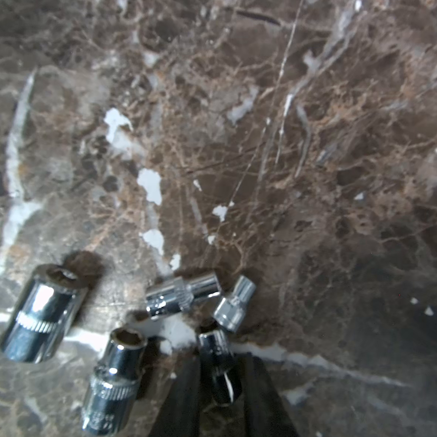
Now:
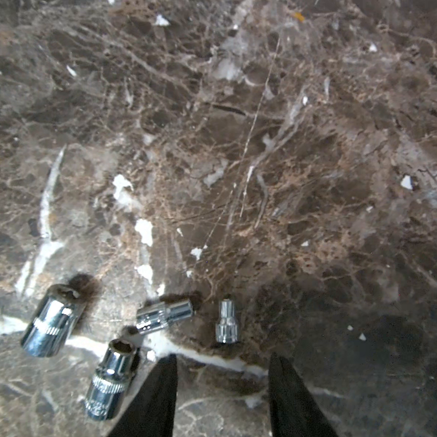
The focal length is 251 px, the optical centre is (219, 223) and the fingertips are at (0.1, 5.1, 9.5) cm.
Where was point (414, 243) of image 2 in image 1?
out of view
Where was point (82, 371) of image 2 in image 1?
[76, 371]
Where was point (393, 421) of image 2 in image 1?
out of view
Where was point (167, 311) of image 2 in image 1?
[187, 289]
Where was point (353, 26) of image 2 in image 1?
out of view
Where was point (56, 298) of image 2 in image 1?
[45, 282]
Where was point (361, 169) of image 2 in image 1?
[429, 97]
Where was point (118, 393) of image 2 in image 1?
[126, 399]
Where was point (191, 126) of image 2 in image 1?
[207, 41]
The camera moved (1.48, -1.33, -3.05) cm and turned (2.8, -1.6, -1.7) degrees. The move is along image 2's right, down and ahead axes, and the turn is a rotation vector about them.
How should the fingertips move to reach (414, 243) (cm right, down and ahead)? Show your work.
In image 1: out of view, so can't triangulate
Estimated depth: about 13.2 cm
Right of the camera = (x - centre x) * depth / focal length = (414 - 219) * 13.2 / 251 = 10.3 cm
Down from the camera = (y - centre y) * depth / focal length = (243 - 223) * 13.2 / 251 = 1.1 cm
Offset = (right, down, depth) - fingertips = (10.3, 1.1, 13.2) - (0.1, 5.1, 9.5) = (10.2, -4.0, 3.7) cm
Between the fingers? no
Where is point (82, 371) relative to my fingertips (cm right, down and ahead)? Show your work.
In image 1: (76, 371)
Lens distortion: small, but non-square pixels can throw off triangulation
Estimated depth: about 12.5 cm
Right of the camera: about -6.8 cm
Down from the camera: about 6.9 cm
Offset = (right, down, depth) - fingertips = (-6.8, 6.9, 12.5) - (0.1, 5.1, 9.5) = (-6.9, 1.8, 3.0) cm
Between the fingers? no
